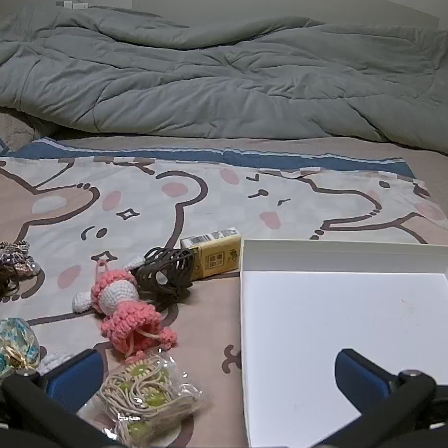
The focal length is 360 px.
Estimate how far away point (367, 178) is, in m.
0.641
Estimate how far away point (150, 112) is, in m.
0.765
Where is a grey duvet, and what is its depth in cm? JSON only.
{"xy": [94, 69], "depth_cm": 76.4}
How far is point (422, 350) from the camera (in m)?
0.370
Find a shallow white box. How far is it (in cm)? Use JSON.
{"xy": [409, 306], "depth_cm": 42.0}
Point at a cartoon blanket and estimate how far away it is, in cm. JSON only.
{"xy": [86, 207], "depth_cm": 55.4}
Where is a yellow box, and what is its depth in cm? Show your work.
Location: (218, 251)
Opposite edges: (208, 233), (219, 273)
Apparent span = sqrt((219 - 208)**2 + (273 - 233)**2) = 41 px
Actual span ~ 5.4 cm
Depth = focal length * actual span / apparent span = 360 * 5.4 / 41 = 47.4 cm
